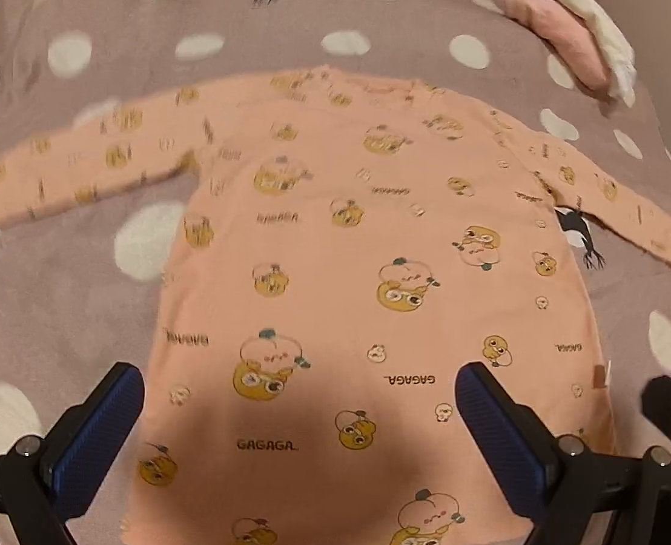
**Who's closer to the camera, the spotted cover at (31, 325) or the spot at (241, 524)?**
The spot at (241, 524)

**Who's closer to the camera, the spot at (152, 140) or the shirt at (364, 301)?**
The shirt at (364, 301)

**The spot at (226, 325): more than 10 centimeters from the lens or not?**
Yes

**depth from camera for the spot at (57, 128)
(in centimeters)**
27 centimeters

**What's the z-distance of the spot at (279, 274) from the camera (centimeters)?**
22 centimeters

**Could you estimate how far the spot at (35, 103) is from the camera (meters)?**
0.29 meters

